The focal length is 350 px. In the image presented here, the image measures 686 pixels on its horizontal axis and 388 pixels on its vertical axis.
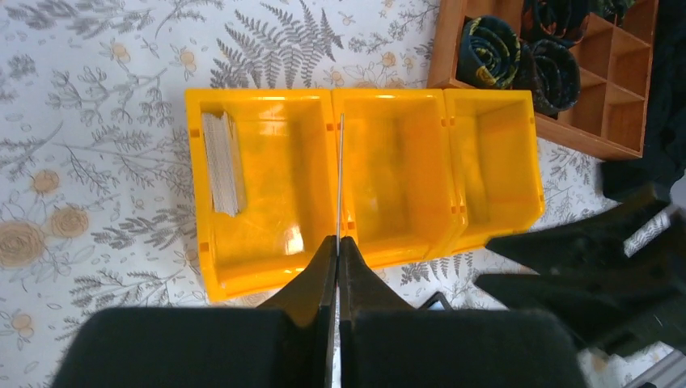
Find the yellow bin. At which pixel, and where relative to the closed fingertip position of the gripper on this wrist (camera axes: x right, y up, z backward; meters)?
(267, 94), offset (-0.062, 0.105, -0.140)

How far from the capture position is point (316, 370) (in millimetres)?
58

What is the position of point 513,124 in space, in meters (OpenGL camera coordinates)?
(0.200, 0.087, -0.411)

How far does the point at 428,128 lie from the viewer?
1.203ft

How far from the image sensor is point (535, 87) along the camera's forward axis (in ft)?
1.291

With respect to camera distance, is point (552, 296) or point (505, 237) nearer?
point (552, 296)

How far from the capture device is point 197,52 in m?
0.345

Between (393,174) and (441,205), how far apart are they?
7.7cm

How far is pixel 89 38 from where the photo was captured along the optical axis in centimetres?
31.2

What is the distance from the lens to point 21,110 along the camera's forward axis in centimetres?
29.4

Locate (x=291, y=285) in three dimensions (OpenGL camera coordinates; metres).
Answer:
(-0.014, -0.023, -0.091)

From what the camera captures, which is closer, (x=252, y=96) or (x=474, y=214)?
(x=252, y=96)

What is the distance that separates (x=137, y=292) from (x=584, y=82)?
2.008ft

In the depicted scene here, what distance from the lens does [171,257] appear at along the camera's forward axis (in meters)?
0.331

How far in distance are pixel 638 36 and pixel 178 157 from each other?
67.6 cm

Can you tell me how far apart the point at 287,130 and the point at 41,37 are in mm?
226

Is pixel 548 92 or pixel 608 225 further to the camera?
pixel 548 92

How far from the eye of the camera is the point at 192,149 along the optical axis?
0.269m
